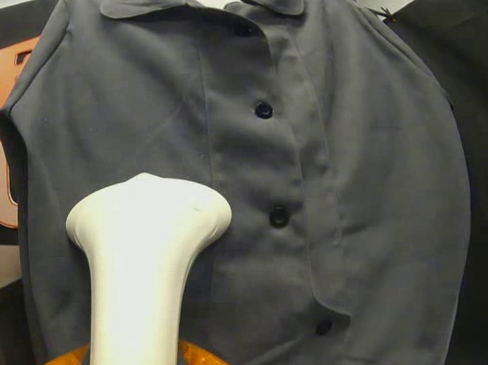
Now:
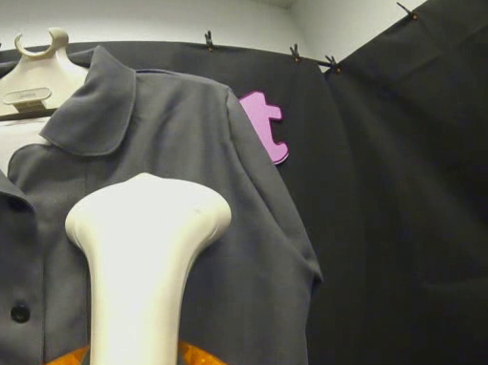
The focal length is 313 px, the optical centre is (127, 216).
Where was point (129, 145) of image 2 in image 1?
[307, 15]
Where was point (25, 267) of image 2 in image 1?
[265, 77]
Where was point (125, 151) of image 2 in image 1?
[307, 18]
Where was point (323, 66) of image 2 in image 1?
[381, 15]
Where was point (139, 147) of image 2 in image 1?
[315, 17]
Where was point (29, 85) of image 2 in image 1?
out of view
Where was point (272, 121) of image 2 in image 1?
hidden
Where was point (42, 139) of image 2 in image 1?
out of view
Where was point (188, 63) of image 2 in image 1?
hidden
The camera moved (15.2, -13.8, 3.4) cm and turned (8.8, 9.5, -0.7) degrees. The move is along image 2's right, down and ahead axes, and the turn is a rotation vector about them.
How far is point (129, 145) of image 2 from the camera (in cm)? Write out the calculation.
Same point in image 1: (307, 15)
Lens distortion: too large to triangulate
Depth by eye ≈ 25.3 cm
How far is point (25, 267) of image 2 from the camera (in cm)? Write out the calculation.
Same point in image 1: (265, 77)
Lens distortion: too large to triangulate
Depth by eye ≈ 21.9 cm
